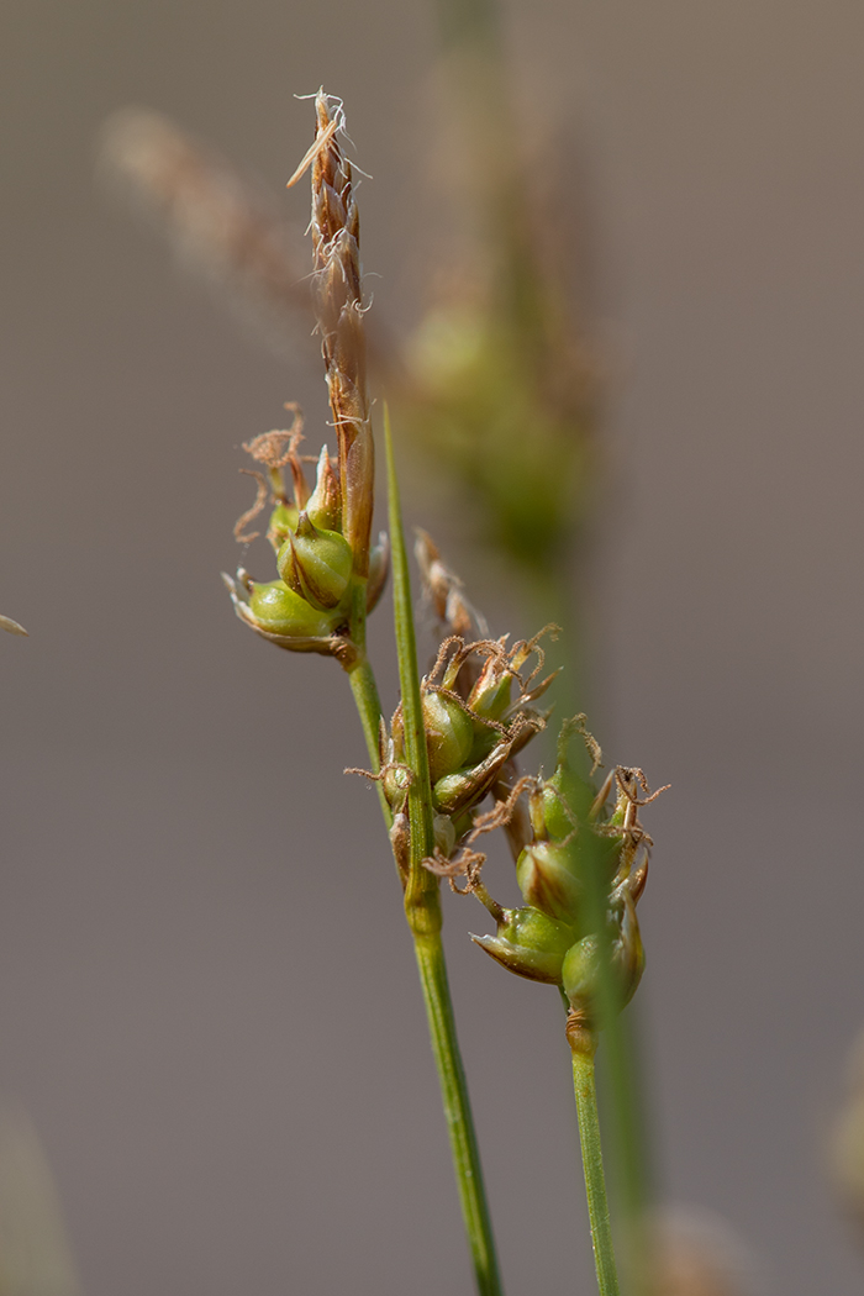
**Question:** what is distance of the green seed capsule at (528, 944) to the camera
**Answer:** 5.8 centimetres

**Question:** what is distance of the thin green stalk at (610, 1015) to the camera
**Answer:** 5.3 centimetres

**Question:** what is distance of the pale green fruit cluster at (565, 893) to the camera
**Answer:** 5.8 centimetres

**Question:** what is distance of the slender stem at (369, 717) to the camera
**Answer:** 6.1 centimetres

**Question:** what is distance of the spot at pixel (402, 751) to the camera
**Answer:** 5.9 centimetres

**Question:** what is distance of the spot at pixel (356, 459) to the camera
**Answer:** 6.2 centimetres

